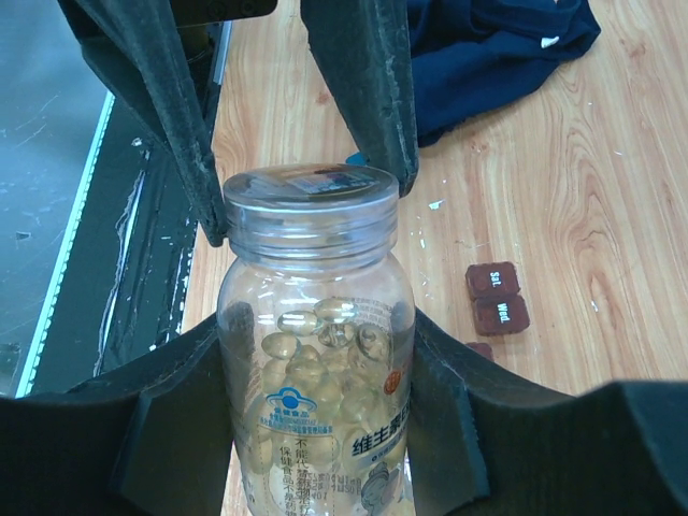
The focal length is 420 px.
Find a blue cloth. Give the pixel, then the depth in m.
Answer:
(495, 43), 0.395 m

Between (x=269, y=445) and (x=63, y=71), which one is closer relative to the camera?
(x=269, y=445)

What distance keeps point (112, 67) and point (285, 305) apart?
8.6 centimetres

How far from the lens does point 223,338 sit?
0.102 metres

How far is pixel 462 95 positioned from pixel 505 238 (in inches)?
5.60

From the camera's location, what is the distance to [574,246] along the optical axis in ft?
1.218

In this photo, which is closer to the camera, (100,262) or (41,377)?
(41,377)

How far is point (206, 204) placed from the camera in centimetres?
8.7

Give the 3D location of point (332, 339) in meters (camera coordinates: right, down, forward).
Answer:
(-0.002, 0.018, 0.088)

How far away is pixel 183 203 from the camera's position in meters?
0.408

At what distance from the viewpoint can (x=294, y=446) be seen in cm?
9.5

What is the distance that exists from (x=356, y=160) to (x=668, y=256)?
0.288 metres

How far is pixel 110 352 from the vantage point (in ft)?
1.153

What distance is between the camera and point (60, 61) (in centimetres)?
48.9

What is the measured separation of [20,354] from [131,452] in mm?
381

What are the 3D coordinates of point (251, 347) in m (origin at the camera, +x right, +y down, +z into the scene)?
(-0.020, 0.020, 0.092)

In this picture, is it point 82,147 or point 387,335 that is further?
point 82,147

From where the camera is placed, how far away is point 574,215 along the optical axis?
38.3 centimetres
